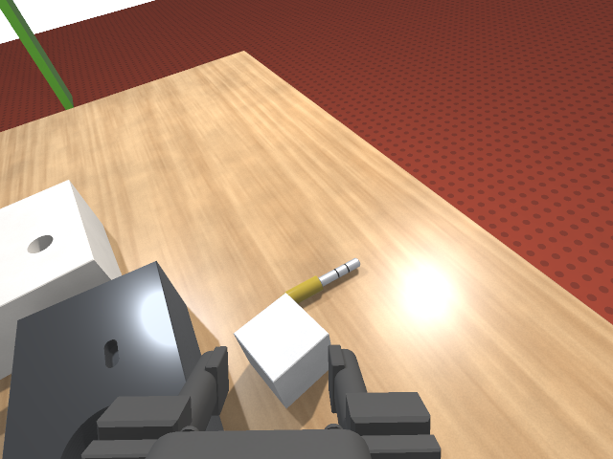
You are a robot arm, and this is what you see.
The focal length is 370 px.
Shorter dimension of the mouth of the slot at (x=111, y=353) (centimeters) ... 0.6
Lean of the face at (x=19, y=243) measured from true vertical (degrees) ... 90
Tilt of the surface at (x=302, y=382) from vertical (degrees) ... 0
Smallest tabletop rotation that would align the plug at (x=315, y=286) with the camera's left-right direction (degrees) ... 29
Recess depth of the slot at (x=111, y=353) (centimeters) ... 0.5
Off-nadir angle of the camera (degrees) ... 45
